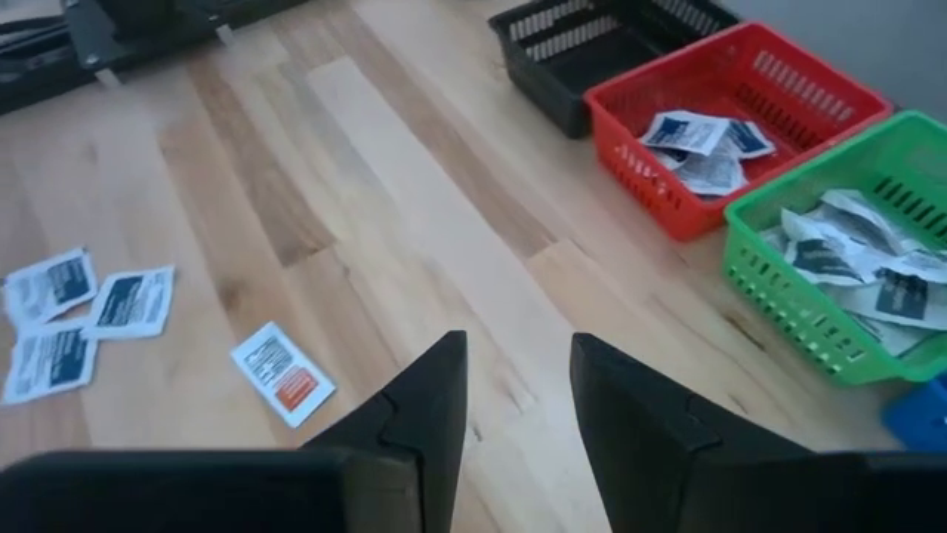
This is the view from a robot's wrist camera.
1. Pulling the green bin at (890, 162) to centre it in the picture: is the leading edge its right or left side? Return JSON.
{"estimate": "left"}
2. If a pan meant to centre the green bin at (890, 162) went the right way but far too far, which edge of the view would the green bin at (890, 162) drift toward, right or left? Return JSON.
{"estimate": "left"}
